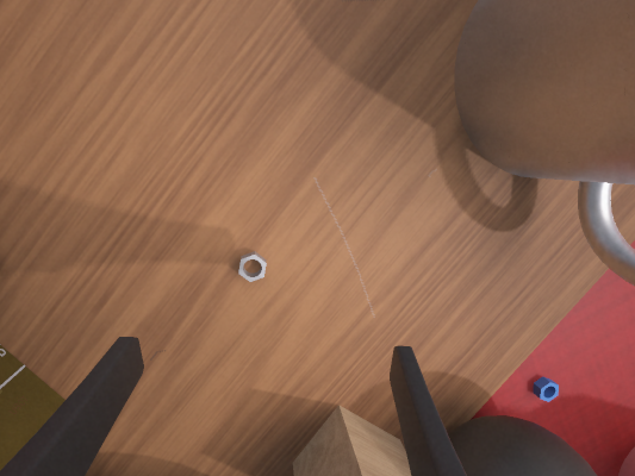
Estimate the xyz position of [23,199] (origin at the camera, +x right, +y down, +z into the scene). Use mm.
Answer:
(-100, -13, 122)

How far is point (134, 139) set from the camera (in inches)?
4.89

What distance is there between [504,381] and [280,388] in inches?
4.23

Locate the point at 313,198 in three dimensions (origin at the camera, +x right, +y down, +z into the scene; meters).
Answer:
(-0.002, -0.015, 0.138)

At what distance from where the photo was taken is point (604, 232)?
13.0 centimetres

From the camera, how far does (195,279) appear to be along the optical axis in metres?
0.14

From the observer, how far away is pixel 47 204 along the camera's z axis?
0.12 meters

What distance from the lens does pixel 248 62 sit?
125 millimetres

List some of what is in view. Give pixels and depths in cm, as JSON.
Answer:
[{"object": "mug", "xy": [590, 89], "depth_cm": 8.6}, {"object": "nut", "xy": [254, 275], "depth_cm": 13.8}]

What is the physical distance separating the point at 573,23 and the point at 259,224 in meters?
0.11

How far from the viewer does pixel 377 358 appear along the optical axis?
6.21 inches

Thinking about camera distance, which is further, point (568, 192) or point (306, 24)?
point (568, 192)

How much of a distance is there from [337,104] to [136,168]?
0.07 meters

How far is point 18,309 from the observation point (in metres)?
0.13

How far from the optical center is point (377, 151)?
138mm

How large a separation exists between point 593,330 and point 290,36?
190 millimetres
